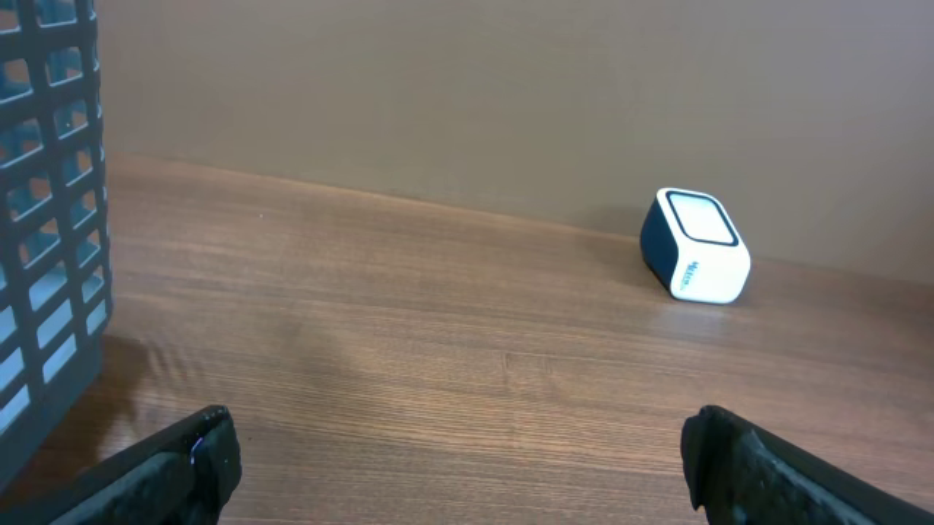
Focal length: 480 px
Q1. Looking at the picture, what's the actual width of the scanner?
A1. 12.1 cm

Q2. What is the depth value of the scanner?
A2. 50.3 cm

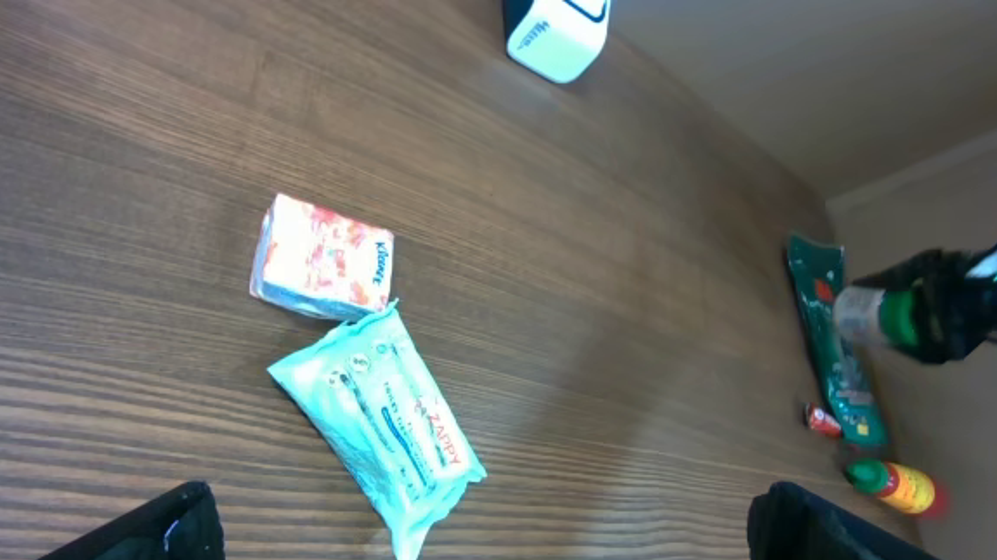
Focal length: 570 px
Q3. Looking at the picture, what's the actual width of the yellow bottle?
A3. 5.0 cm

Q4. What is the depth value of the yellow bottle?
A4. 65.5 cm

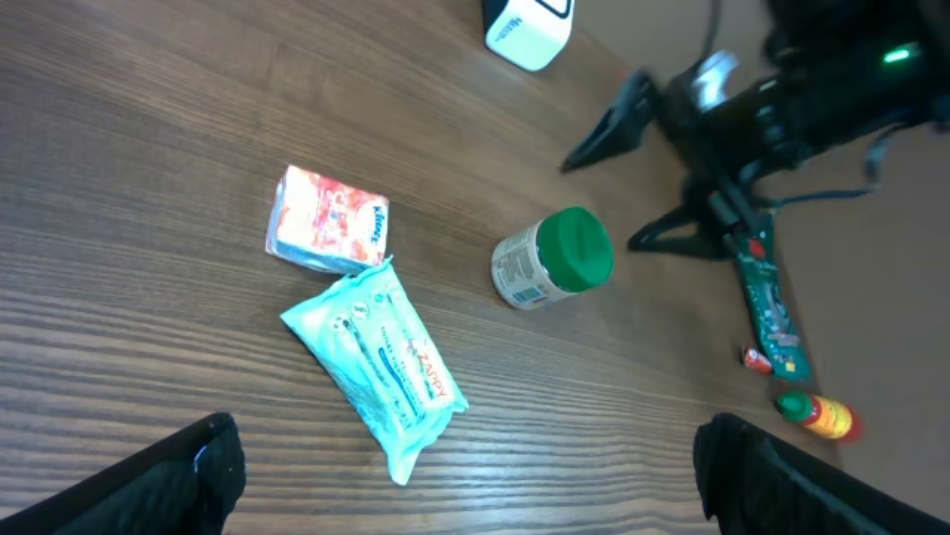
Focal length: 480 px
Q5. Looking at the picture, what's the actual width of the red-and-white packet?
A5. 7.2 cm

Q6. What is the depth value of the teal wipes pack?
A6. 29.3 cm

